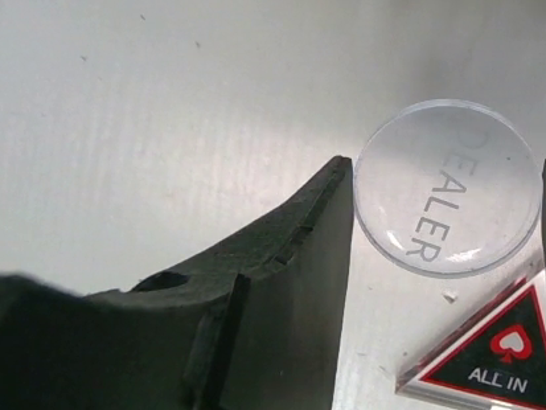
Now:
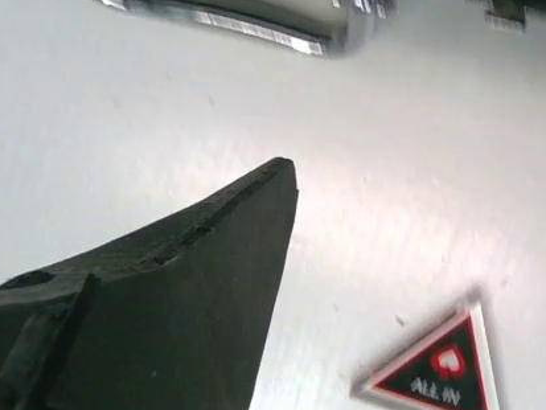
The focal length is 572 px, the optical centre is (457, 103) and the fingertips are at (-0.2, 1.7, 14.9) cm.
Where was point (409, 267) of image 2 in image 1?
[454, 234]
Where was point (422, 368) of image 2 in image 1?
[480, 353]
